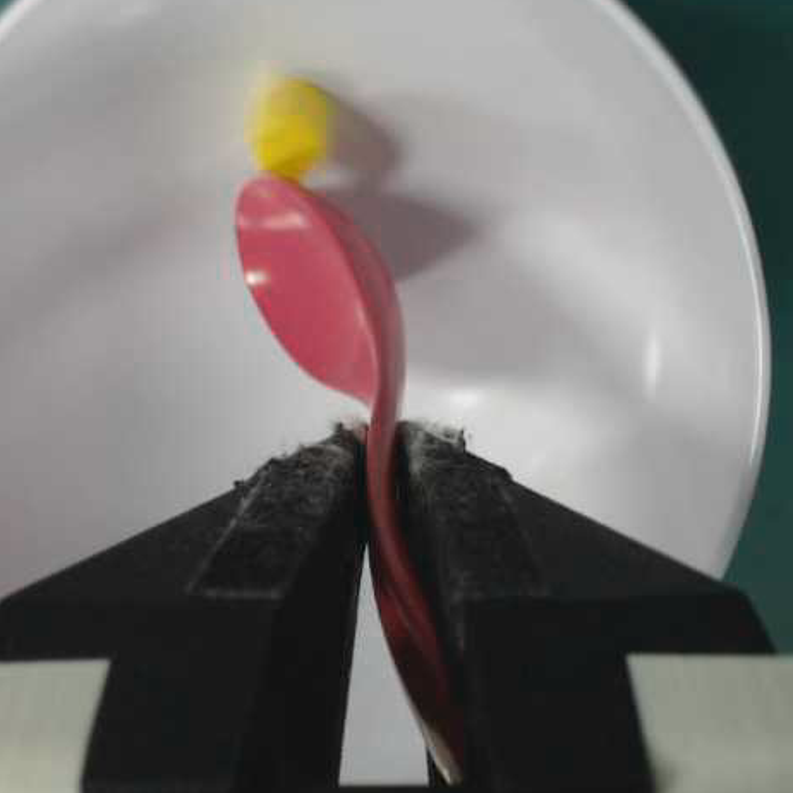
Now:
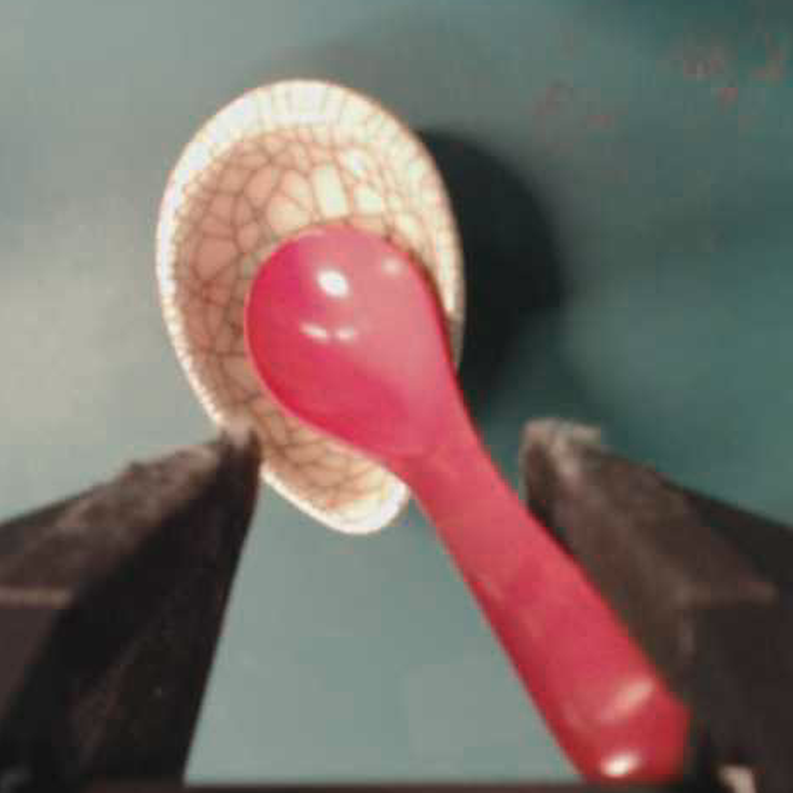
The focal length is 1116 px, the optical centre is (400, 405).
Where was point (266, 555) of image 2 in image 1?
out of view
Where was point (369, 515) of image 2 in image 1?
out of view
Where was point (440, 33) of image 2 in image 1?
hidden
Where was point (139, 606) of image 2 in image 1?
on the gripper
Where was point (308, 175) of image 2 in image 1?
out of view
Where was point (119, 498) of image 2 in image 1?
on the gripper
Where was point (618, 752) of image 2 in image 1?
moved
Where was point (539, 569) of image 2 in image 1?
moved
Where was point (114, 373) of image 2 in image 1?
out of view
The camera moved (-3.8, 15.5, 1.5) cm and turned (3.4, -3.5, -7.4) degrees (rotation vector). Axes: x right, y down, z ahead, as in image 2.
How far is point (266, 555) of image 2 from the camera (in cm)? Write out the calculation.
In image 1: out of view, so can't triangulate
Estimated depth ≈ 25.2 cm
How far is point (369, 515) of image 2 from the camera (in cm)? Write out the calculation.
In image 1: out of view, so can't triangulate
Estimated depth ≈ 21.9 cm
